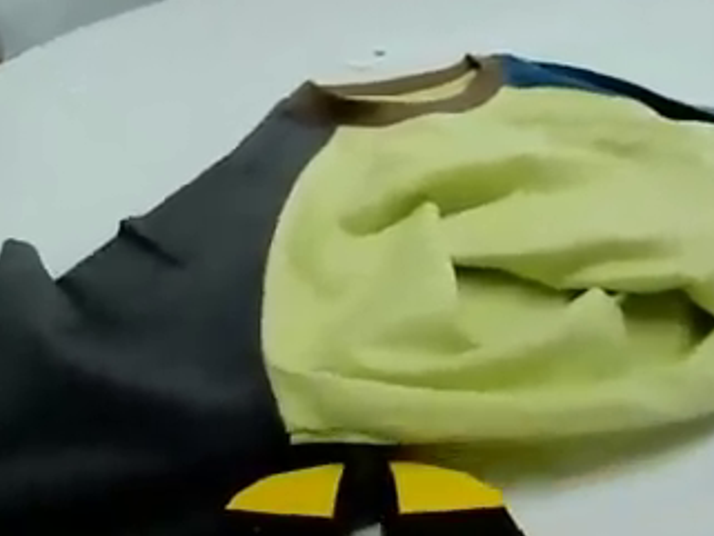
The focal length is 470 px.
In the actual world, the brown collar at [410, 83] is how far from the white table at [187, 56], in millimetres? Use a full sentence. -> In the real scene, the brown collar at [410, 83] and the white table at [187, 56] are separated by 249 mm, point to point.
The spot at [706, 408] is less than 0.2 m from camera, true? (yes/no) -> yes
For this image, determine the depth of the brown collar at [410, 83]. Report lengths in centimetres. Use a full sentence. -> Seen from the camera, the brown collar at [410, 83] lies at a depth of 29.3 cm.
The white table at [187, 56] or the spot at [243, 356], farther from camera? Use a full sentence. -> Comparing the white table at [187, 56] with the spot at [243, 356], the object at greater depth is the white table at [187, 56].
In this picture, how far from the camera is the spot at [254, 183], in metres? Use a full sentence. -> The distance from the camera to the spot at [254, 183] is 0.220 m.
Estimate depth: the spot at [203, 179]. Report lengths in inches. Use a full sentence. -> Along the camera's viewing axis, the spot at [203, 179] is 9.2 in out.
